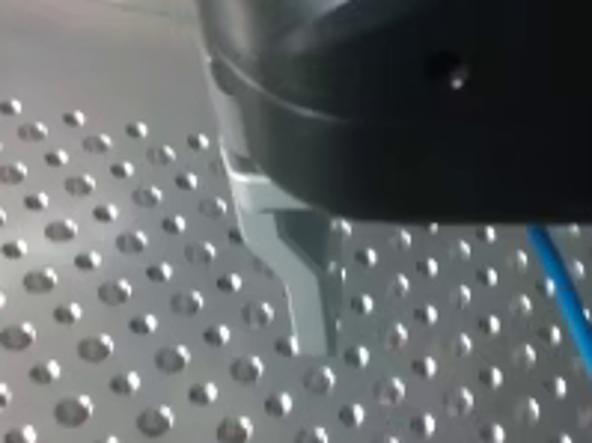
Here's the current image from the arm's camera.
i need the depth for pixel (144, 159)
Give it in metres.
0.308 m or so.
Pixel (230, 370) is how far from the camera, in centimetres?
Pixel (230, 370) sits about 25.1 cm away.
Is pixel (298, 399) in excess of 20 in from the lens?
no
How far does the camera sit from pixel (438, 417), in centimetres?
Approximately 24.6 cm.
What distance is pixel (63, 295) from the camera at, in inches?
Depth: 10.4 in.
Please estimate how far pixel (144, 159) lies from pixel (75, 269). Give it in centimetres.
That's roughly 5.1 cm.
